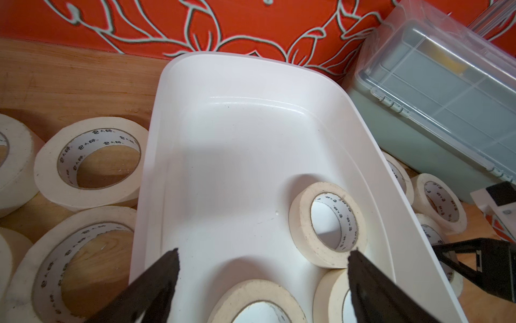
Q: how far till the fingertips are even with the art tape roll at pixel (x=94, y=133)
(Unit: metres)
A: 0.158 metres
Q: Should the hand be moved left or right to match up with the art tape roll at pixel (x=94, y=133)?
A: left
